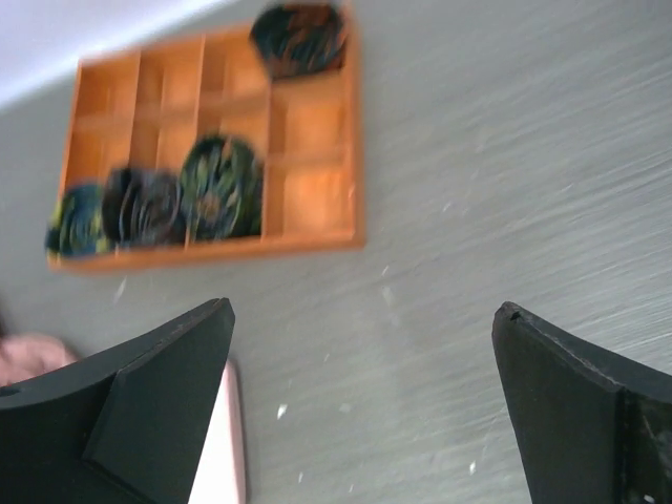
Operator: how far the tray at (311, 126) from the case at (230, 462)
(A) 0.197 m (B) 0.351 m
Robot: (B) 0.351 m
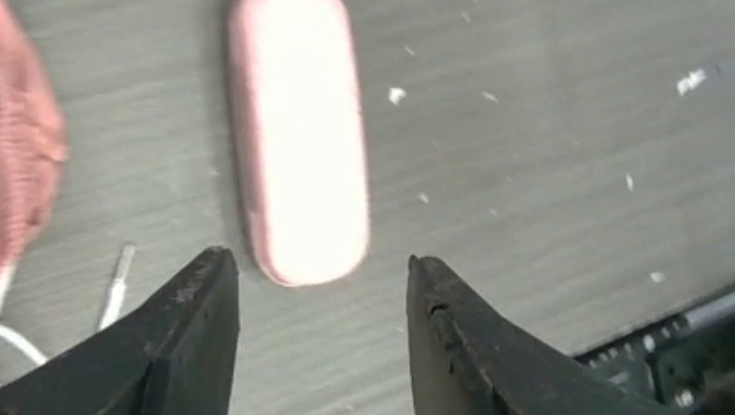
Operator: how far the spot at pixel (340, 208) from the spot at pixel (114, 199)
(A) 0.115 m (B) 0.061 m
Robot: (A) 0.115 m
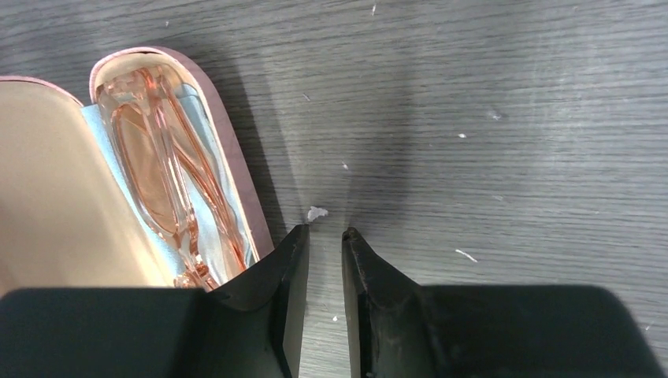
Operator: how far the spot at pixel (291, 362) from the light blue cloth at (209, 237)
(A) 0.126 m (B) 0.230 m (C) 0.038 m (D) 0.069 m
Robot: (D) 0.069 m
